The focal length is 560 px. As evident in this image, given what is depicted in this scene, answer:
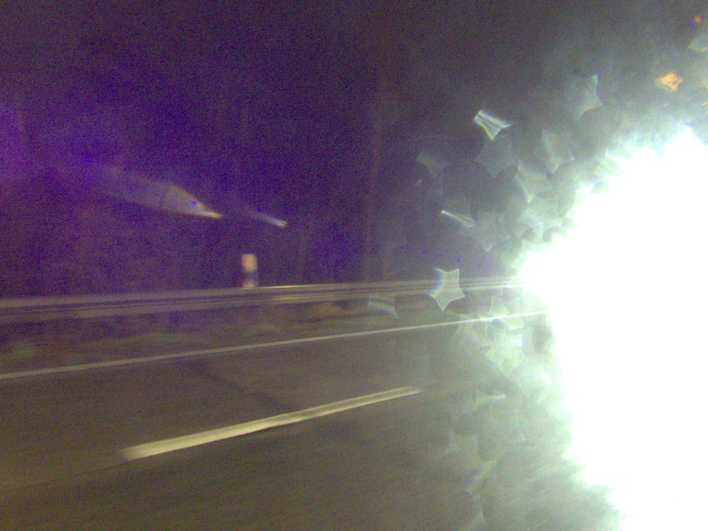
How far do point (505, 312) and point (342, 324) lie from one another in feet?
14.1

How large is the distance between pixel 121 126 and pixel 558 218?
645 inches

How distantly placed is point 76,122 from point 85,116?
0.35m

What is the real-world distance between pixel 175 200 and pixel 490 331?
10944 mm

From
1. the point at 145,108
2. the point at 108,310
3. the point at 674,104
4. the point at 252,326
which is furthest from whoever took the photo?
the point at 674,104

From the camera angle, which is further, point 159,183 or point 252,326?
point 159,183

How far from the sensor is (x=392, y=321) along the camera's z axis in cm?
1029

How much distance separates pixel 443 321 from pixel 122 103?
12167 mm

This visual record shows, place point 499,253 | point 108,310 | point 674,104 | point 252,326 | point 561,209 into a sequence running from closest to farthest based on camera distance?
point 108,310 → point 252,326 → point 499,253 → point 561,209 → point 674,104

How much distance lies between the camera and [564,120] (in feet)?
72.8

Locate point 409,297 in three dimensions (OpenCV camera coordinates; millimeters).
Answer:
(1342, 725, 13459)

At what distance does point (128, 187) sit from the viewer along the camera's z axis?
16.5 metres

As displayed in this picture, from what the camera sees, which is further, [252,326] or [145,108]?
[145,108]

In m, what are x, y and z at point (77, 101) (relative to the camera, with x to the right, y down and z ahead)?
(-9.76, -5.60, 20.29)

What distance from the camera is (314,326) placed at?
9.84 meters

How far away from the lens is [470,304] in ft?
42.3

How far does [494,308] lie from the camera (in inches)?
489

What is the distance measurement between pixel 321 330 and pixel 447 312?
3216 millimetres

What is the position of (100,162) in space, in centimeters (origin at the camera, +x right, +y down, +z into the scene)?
(-756, -298, 1723)

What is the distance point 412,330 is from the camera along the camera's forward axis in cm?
1025

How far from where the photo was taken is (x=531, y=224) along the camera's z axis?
26739mm

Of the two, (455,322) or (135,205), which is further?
(135,205)

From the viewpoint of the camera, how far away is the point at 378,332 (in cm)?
993
